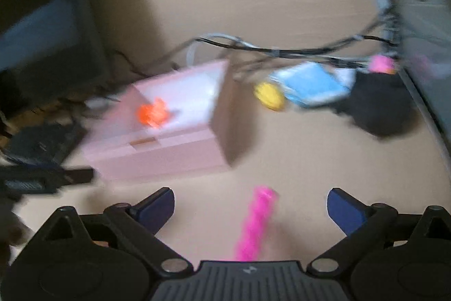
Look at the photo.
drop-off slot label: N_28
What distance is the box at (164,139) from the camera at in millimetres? 272
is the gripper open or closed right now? Open, jaws wide apart
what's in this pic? A blurry wrist-cam view of a tabletop with a pale pink box holding an orange item, a bright pink stick-like object between black gripper jaws with blue pads, and cables and small colorful items at the back.
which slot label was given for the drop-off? N_28
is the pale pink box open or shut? The pale pink box is open at the top.
